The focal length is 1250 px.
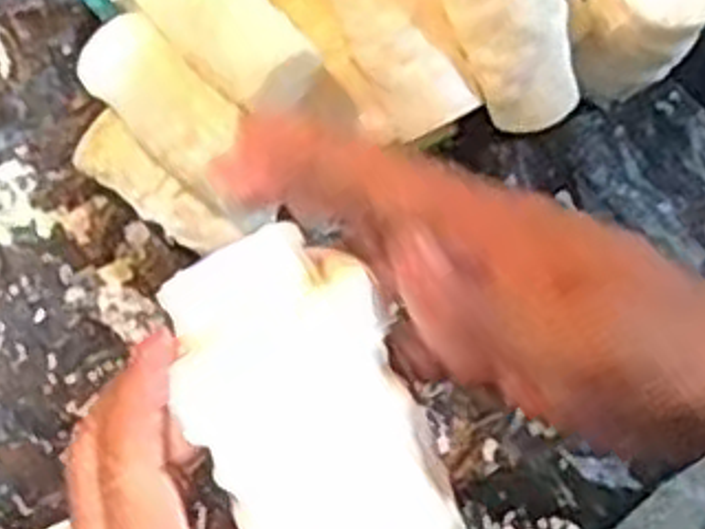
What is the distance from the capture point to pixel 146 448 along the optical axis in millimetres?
361

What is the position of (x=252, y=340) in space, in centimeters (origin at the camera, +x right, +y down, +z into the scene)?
(-3.1, 2.3, 38.3)

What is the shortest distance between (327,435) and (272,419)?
17mm

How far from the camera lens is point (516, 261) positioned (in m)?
0.357

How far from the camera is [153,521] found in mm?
355

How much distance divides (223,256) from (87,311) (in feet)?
1.106

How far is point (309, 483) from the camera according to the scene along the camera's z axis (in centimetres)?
37.4

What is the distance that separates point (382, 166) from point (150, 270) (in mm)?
368

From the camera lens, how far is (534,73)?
635 mm

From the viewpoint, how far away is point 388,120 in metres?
0.648

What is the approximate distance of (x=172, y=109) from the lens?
65.5 cm

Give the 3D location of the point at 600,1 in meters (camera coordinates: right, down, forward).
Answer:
(0.130, -0.140, 0.673)

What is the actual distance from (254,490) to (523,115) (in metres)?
0.328

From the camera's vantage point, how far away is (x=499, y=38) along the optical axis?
0.621 m

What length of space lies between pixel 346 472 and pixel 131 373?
71mm

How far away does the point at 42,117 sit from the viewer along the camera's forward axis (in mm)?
725

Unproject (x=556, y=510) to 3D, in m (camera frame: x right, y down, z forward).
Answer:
(0.111, 0.135, 0.703)
